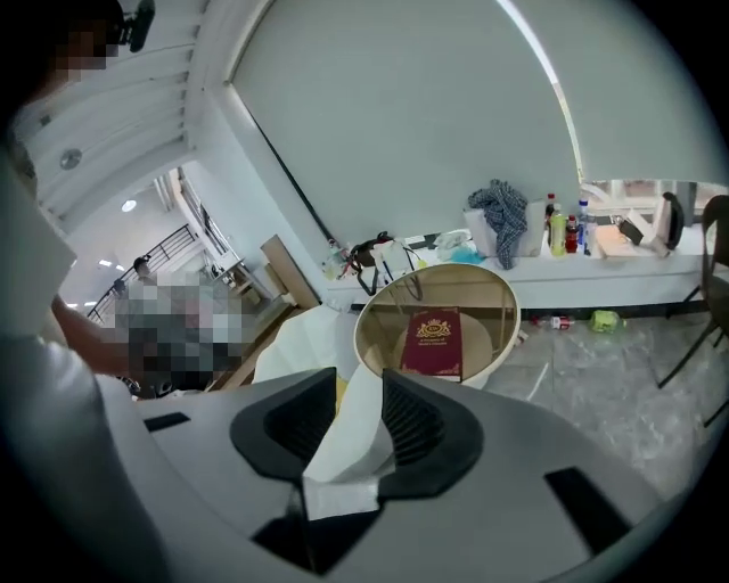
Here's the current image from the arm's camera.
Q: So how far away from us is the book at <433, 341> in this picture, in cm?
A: The book at <433, 341> sits about 43.5 centimetres away.
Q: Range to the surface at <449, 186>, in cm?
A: Roughly 74.6 centimetres.
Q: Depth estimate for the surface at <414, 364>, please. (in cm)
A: I'd estimate 41.2 centimetres.
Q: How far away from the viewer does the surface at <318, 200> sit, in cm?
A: About 133.7 centimetres from the camera.
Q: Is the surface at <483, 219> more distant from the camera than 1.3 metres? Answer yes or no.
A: No
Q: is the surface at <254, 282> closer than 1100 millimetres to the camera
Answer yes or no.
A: No
